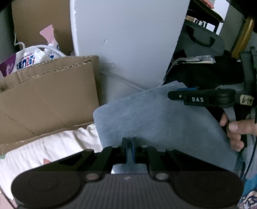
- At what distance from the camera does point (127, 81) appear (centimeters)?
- 27.4 cm
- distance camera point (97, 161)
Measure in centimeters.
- 7.7 cm
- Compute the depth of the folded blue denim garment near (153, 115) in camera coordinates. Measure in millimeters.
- 184 mm
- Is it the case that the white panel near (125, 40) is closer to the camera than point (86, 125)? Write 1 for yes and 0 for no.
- 1
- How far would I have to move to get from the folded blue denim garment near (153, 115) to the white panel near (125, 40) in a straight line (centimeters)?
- 14.4 cm
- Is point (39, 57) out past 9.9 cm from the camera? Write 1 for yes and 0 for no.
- 1
